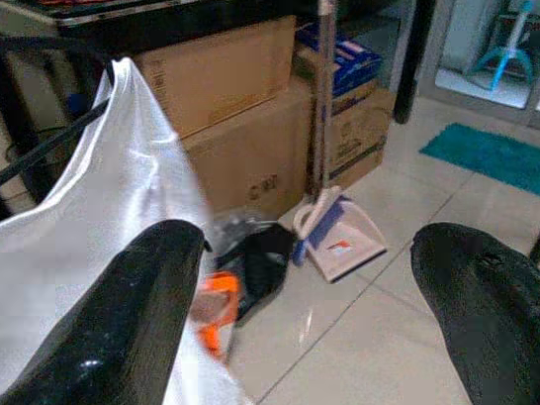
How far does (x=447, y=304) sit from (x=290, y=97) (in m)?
1.026

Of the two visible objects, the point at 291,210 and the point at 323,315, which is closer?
the point at 323,315

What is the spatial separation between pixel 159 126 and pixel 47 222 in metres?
0.114

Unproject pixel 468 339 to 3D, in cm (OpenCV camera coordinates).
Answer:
(4.1, 2.8, 8.1)

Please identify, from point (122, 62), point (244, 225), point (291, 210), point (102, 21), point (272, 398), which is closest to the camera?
point (122, 62)

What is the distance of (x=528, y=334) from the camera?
0.064m

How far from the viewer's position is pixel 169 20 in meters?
0.737

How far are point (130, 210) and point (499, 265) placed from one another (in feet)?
0.926

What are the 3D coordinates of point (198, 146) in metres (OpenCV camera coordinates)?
(-0.160, -0.125, 0.886)

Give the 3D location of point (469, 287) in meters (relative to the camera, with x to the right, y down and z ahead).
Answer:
(0.040, 0.017, 0.079)

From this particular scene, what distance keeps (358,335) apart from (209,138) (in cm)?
58.6

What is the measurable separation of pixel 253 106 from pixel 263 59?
0.116m

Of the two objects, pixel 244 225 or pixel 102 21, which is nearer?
pixel 102 21

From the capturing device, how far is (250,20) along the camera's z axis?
881 millimetres

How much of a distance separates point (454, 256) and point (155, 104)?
0.289 m

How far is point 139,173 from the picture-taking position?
0.325m

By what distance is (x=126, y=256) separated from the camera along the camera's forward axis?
7.7 centimetres

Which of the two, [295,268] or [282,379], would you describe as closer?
[282,379]

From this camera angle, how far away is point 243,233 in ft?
3.376

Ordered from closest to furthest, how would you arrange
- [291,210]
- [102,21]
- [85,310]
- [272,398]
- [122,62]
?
[85,310] < [122,62] < [102,21] < [272,398] < [291,210]

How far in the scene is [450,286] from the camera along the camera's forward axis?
0.283ft

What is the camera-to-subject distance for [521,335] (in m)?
0.065

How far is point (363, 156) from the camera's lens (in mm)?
1397
